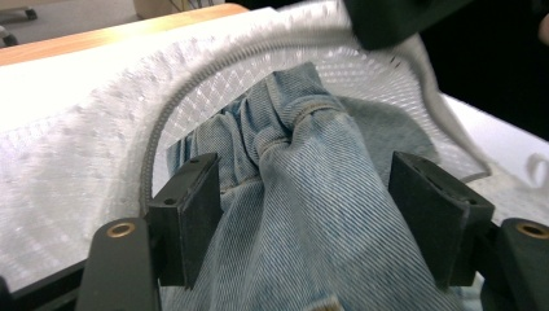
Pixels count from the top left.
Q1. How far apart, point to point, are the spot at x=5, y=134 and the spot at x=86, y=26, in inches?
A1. Estimated: 71.1 inches.

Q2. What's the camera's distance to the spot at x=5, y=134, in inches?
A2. Maybe 9.2 inches.

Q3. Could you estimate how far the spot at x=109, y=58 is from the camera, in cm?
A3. It's roughly 32.8 centimeters from the lens.

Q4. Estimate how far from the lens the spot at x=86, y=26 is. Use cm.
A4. Maybe 162.9 centimeters.

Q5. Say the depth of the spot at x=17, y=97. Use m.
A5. Approximately 0.265 meters.

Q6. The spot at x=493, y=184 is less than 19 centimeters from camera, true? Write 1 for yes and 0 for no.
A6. 0

